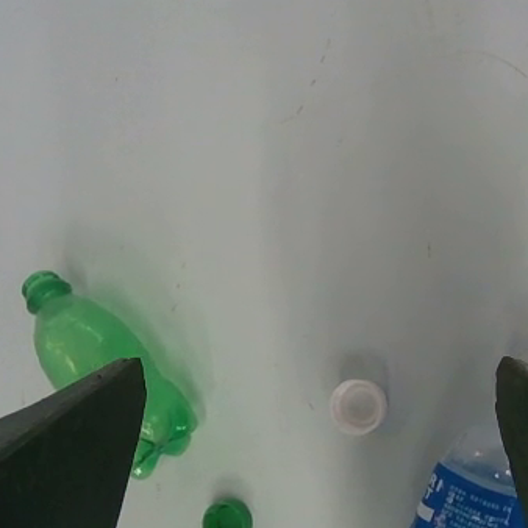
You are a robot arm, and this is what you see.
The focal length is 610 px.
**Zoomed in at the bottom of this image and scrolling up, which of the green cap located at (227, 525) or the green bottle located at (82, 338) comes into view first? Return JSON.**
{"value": "the green cap"}

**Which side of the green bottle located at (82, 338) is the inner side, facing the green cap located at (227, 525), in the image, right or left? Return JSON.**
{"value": "right"}

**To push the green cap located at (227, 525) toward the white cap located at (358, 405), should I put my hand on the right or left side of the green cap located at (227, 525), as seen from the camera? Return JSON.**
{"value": "left"}

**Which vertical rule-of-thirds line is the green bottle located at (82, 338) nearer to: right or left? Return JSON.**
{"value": "left"}

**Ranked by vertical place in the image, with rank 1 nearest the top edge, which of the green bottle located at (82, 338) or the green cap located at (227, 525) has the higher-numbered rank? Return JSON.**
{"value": "the green cap"}

